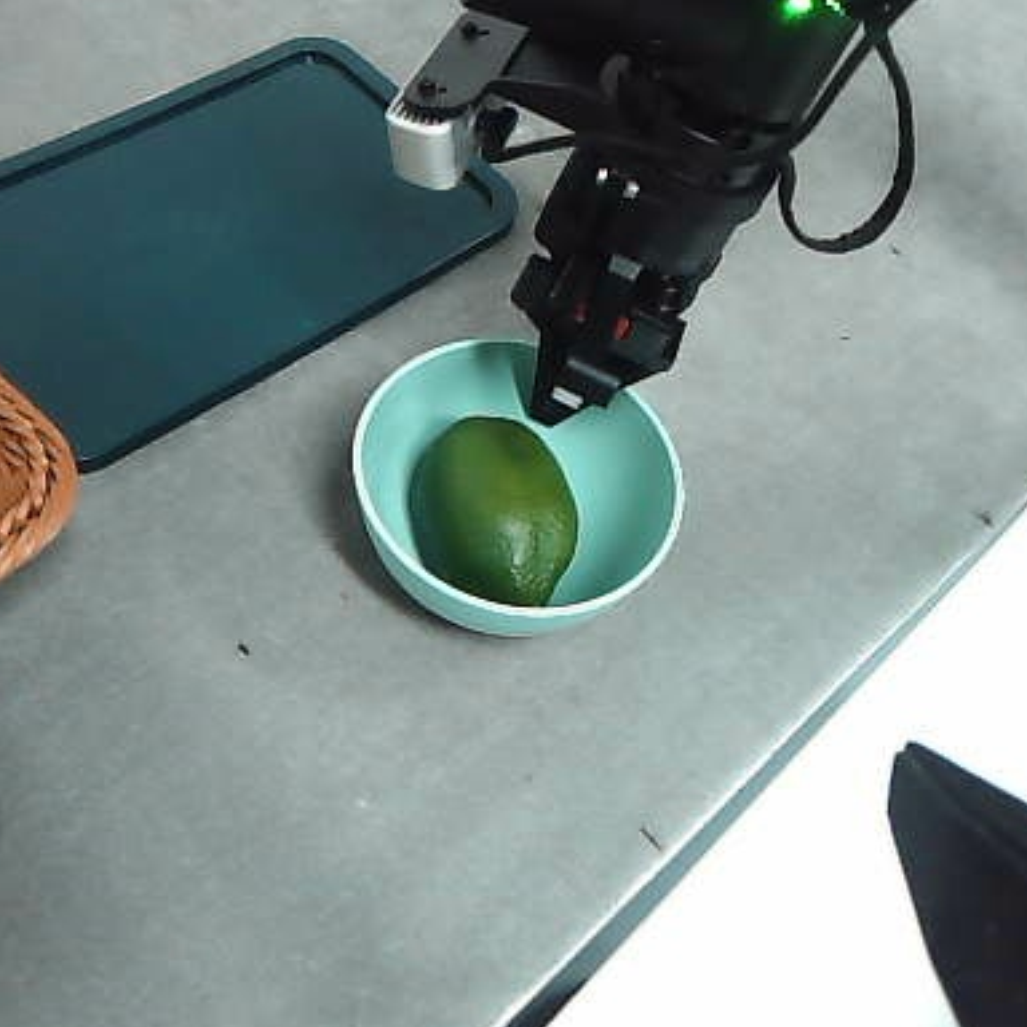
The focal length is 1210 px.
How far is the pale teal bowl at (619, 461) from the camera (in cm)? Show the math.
True span: about 12.0 cm
Opposite edges: (358, 421), (658, 563)
Apparent span = sqrt((658 - 358)^2 + (563 - 421)^2) = 332 px
Depth = focal length * true span / apparent span = 1210 * 12.0 / 332 = 43.7 cm
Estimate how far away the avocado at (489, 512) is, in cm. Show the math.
True span: about 6.4 cm
Opposite edges: (410, 512), (576, 512)
Apparent span = 576 - 410 = 166 px
Depth = focal length * true span / apparent span = 1210 * 6.4 / 166 = 46.7 cm
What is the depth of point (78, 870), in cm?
38.9
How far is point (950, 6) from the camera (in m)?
0.750
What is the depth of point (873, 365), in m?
0.569
